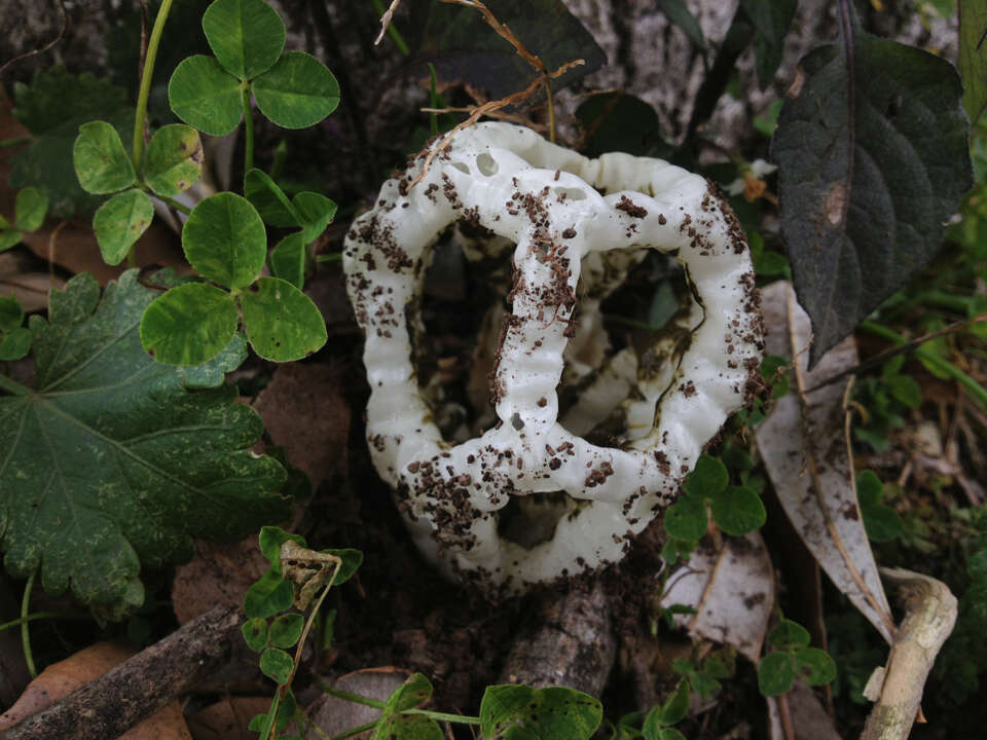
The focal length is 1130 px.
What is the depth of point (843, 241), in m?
0.277
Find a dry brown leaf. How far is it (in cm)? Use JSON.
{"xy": [819, 458], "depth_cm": 33.6}
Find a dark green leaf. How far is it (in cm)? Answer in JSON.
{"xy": [867, 175], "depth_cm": 28.0}
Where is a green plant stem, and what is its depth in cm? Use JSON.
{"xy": [25, 626], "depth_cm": 28.1}
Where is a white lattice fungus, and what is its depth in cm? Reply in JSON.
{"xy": [537, 341], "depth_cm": 25.8}
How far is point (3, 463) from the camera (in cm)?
27.6
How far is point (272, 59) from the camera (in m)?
0.277
